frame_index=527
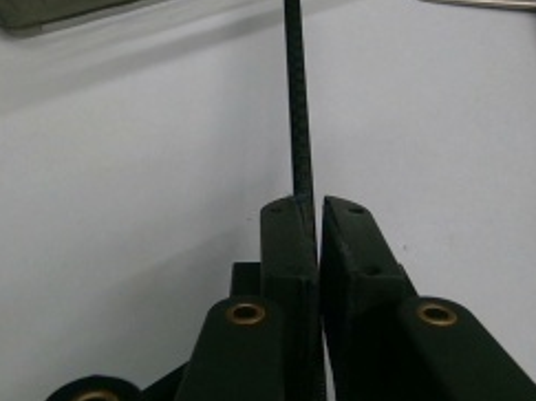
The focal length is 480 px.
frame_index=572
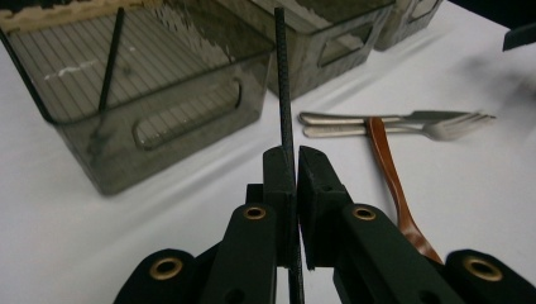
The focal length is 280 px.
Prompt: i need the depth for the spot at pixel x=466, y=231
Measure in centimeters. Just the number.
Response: 22.4

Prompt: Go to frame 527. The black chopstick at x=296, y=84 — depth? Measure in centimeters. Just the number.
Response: 14.3

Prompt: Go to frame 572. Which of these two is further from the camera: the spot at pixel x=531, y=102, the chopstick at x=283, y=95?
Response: spot at pixel x=531, y=102

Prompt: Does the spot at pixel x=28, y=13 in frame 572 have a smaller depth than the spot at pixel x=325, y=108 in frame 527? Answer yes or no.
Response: no

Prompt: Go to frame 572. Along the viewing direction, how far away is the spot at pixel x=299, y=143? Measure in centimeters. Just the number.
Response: 25.6

